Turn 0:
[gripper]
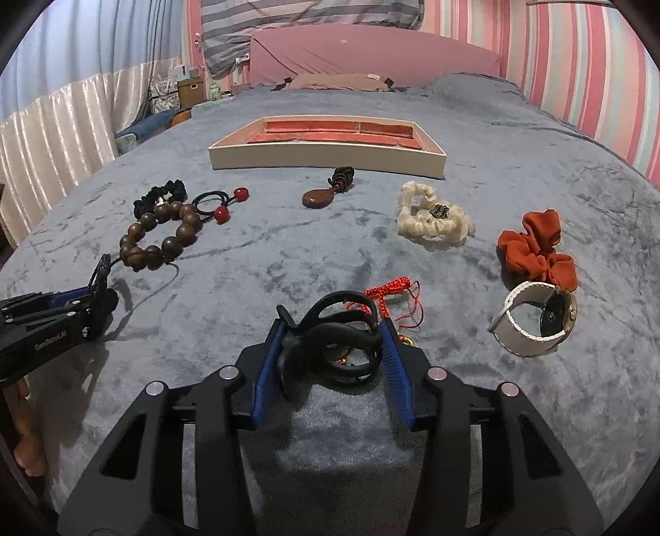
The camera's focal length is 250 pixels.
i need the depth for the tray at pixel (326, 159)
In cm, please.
Approximately 32.0 centimetres
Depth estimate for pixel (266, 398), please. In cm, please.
Approximately 7.1 centimetres
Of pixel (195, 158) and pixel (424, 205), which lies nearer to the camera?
Pixel (424, 205)
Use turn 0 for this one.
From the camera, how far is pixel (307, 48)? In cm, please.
Approximately 142.9 centimetres
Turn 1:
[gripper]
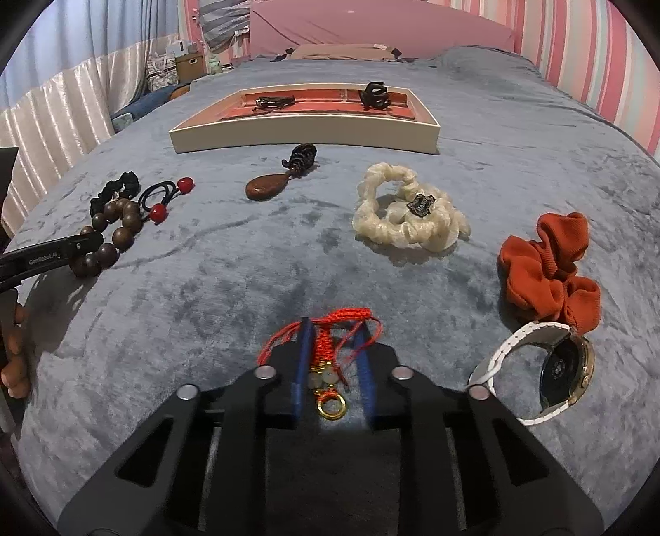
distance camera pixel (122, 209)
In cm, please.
Approximately 18.9 centimetres
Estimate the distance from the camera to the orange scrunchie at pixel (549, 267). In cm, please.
Approximately 11.3 centimetres
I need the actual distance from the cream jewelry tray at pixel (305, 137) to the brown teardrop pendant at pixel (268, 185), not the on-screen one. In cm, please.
Approximately 10.3 centimetres
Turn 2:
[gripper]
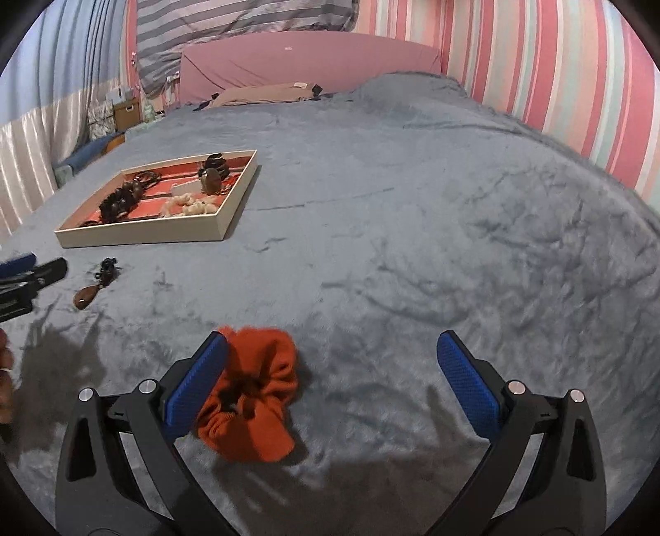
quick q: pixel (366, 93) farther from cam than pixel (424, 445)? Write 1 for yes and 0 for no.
1
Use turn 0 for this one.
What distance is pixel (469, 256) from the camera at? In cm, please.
Approximately 20.1 centimetres
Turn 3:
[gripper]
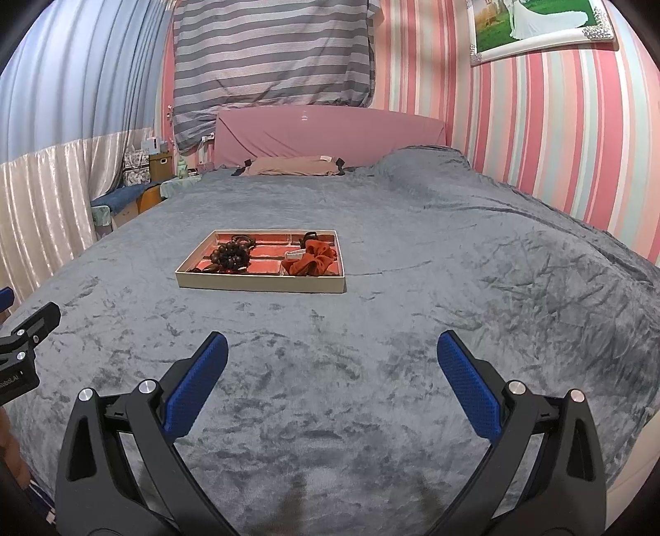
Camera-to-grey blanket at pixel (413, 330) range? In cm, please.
Approximately 38.1 centimetres
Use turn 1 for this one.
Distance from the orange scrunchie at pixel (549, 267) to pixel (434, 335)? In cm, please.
Approximately 8.7 centimetres
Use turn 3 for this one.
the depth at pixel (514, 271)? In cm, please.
Approximately 46.6 centimetres
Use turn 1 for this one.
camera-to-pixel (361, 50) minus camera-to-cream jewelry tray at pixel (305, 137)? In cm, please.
Approximately 98.2 centimetres
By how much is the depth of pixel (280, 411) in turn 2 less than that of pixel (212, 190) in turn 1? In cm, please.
7.9 centimetres
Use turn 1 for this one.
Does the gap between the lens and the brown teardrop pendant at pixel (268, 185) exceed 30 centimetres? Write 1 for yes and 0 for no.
0
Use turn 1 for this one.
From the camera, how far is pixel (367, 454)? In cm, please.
Approximately 8.4 centimetres
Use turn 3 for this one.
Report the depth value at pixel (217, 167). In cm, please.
Approximately 195.3 centimetres
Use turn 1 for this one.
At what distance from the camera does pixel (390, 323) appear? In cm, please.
Approximately 12.6 centimetres
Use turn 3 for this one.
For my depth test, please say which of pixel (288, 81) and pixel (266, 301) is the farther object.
Pixel (288, 81)
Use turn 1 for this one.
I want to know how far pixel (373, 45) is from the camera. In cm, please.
Approximately 125.5 centimetres
